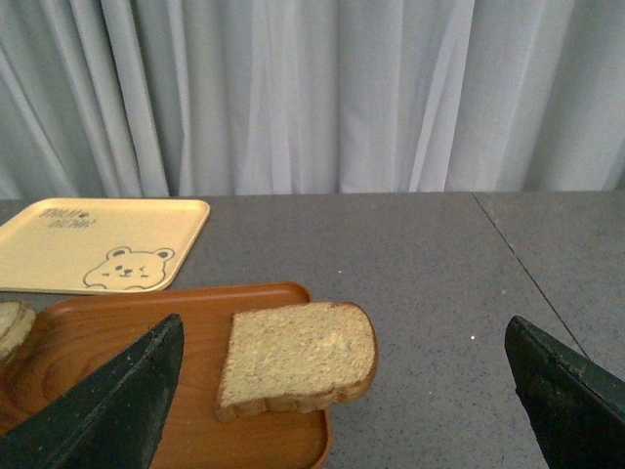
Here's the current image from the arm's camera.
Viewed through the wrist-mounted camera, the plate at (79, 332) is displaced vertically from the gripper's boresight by 23.1 centimetres down.
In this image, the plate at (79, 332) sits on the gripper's left.
